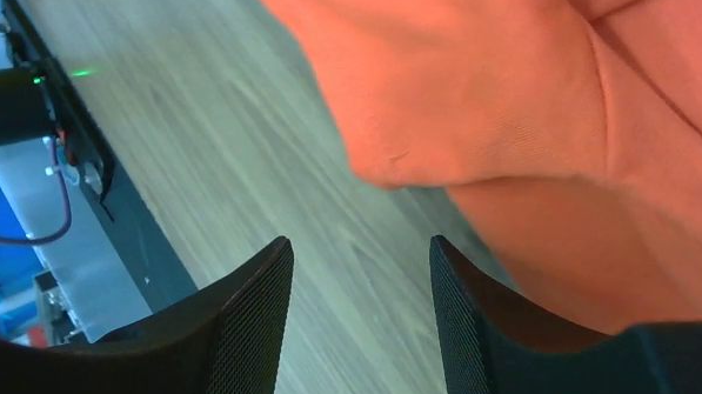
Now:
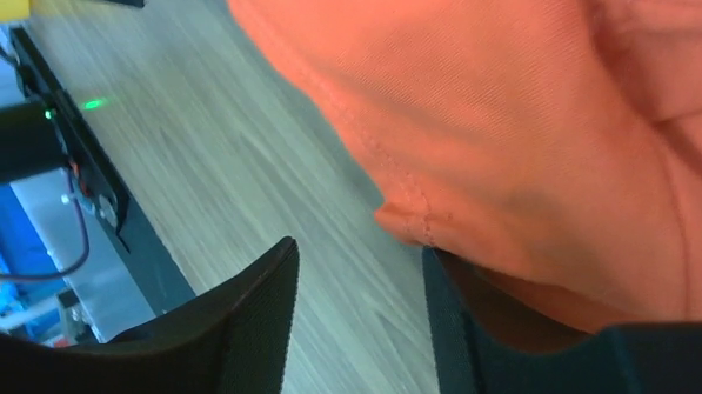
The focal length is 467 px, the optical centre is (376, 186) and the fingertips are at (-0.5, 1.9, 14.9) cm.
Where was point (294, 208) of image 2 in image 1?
[277, 149]
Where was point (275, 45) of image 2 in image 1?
out of view
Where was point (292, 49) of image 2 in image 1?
out of view
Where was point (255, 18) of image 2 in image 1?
out of view
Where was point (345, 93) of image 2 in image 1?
[326, 21]
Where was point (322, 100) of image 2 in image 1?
[305, 34]
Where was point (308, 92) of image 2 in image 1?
[293, 27]
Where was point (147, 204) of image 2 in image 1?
[134, 168]
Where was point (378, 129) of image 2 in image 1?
[353, 56]
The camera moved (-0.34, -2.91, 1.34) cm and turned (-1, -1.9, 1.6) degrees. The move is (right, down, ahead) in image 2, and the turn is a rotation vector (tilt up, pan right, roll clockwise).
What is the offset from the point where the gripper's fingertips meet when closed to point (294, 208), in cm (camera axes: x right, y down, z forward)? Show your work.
Same point in image 1: (277, 149)
Lens distortion: small
Corrected for the turn = (277, 149) rotated by (1, 1.9, -1.6) degrees = (292, 144)
Disparity in y = 144 - 208 = -64 px
Pixels from centre = 144 - 186 = -42 px
Depth = (focal length * move down - pixels from centre * move ahead) / disparity = (467 * (-2.91) - (-42) * 1.34) / (-64) = (-1358.97 - (-56.28)) / (-64) = -1302.69 / (-64) = 20.4 cm
Right of the camera = (x - centre x) * depth / focal length = (294 - 376) * 20.4 / 467 = -3.6 cm
Down from the camera = (y - centre y) * depth / focal length = (208 - 186) * 20.4 / 467 = 1.0 cm
From the fingertips = (right, down, depth) - fingertips = (-3.6, 1.0, 20.4) - (-0.5, 1.9, 14.9) = (-3.1, -0.9, 5.5) cm
Would closing now pinch that exact spot? no
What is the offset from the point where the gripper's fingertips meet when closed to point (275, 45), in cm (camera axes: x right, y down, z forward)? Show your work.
Same point in image 1: out of view, so can't triangulate
Estimated depth: about 14.2 cm
Right of the camera = (x - centre x) * depth / focal length = (275 - 376) * 14.2 / 467 = -3.1 cm
Down from the camera = (y - centre y) * depth / focal length = (45 - 186) * 14.2 / 467 = -4.3 cm
From the fingertips = (right, down, depth) - fingertips = (-3.1, -4.3, 14.2) - (-0.5, 1.9, 14.9) = (-2.6, -6.2, -0.7) cm
Would closing now pinch that exact spot? no
